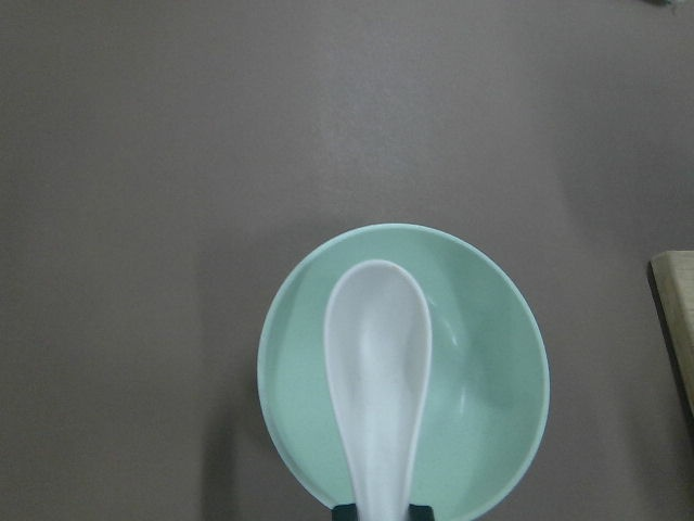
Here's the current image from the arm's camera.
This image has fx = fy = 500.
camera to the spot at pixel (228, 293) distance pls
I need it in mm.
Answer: 269 mm
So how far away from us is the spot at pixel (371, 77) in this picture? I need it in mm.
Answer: 339 mm
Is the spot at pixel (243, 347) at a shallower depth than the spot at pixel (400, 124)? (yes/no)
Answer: yes
